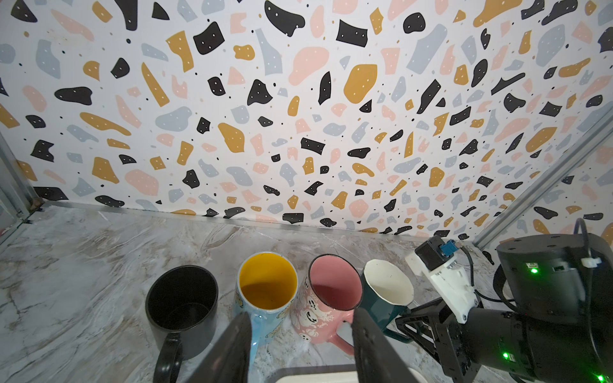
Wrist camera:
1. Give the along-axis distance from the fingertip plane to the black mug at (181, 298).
17.1 centimetres
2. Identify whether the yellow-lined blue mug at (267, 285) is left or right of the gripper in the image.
left
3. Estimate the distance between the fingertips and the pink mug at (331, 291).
30.8 centimetres
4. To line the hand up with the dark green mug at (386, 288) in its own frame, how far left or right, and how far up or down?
right by 15.3 centimetres, down by 21.3 centimetres
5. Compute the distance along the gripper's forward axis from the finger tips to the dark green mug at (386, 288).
21.4 centimetres
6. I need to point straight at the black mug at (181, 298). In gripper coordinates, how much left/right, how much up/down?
left by 18.1 centimetres, down by 18.2 centimetres
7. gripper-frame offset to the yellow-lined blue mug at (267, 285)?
left by 5.5 centimetres, down by 18.6 centimetres, forward by 19.8 centimetres
